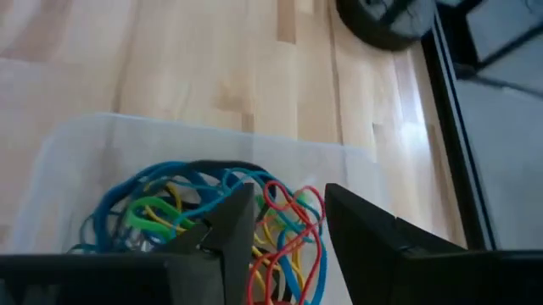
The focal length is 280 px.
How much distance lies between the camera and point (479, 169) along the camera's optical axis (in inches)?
11.74

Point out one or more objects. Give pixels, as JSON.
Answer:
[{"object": "bands", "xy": [204, 206]}]

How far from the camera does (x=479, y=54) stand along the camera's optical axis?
1722 mm

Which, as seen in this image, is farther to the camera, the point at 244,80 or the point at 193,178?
the point at 244,80

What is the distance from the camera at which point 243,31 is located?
0.970 ft

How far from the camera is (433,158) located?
1.011 ft

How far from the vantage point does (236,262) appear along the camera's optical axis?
0.224ft

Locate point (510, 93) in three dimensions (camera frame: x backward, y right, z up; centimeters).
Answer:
(-180.4, 158.6, 38.2)

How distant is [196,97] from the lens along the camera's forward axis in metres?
0.254

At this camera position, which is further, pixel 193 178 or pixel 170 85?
pixel 170 85

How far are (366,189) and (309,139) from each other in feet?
0.247

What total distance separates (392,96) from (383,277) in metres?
0.298

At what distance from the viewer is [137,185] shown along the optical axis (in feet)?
0.595

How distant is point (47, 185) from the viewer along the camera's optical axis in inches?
7.77

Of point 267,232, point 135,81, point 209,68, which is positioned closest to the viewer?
point 267,232

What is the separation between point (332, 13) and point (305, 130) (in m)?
0.172

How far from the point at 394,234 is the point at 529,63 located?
273.2 cm

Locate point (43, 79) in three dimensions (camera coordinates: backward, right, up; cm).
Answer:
(-22.1, -18.4, 5.9)
